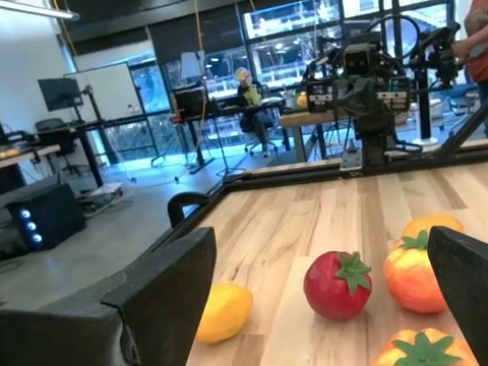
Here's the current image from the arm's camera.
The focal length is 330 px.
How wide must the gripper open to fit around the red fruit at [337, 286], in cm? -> 6.7 cm
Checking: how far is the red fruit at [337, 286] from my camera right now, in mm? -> 311 mm
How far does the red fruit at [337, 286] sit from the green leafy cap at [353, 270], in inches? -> 0.9 in
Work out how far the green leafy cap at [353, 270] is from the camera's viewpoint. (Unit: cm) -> 32.2 cm
